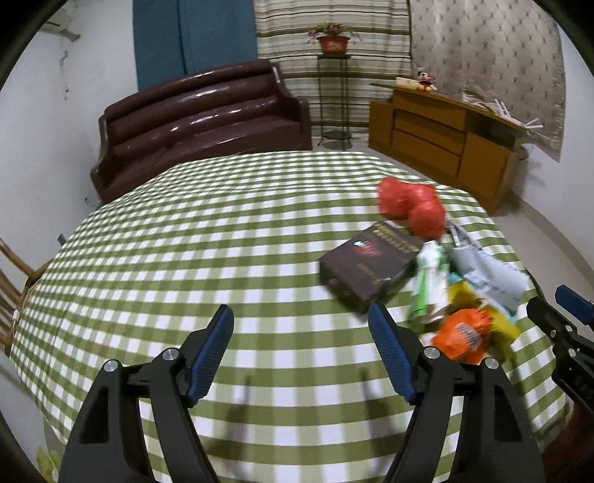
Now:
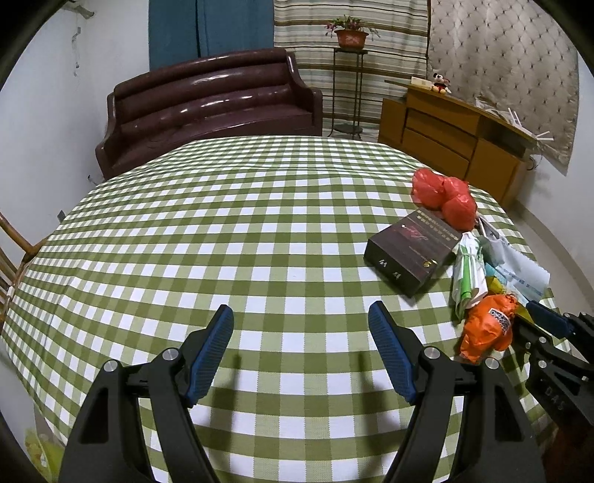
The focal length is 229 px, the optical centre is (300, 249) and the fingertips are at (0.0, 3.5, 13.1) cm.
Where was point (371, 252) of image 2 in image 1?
[324, 271]
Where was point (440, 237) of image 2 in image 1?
[396, 251]
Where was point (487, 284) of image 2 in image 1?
[448, 297]
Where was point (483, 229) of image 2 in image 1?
[455, 234]
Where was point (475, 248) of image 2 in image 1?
[435, 259]
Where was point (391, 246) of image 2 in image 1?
[342, 264]
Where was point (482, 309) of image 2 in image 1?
[449, 323]
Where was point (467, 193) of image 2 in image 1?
[432, 199]
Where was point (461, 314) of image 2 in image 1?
[419, 330]
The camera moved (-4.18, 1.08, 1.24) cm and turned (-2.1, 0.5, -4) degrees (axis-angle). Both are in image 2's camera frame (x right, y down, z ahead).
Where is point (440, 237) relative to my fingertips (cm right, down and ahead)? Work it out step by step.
In image 1: (396, 251)
Lens distortion: too large to triangulate
Estimated depth ≈ 17.6 cm
Right of the camera ≈ 12.4 cm
Down from the camera ≈ -1.1 cm
From the fingertips = (right, down, depth) − fingertips = (12.4, -1.1, 17.6) − (0.0, 3.5, 13.1) = (12.4, -4.6, 4.5) cm
Between the fingers? no
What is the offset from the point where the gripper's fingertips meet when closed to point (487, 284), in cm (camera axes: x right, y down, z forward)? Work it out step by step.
In image 1: (448, 297)
Lens distortion: too large to triangulate
Estimated depth ≈ 14.3 cm
Right of the camera ≈ 15.8 cm
Down from the camera ≈ 3.0 cm
From the fingertips = (right, down, depth) − fingertips = (15.8, 3.0, 14.3) − (0.0, 3.5, 13.1) = (15.8, -0.5, 1.2) cm
Between the fingers? no
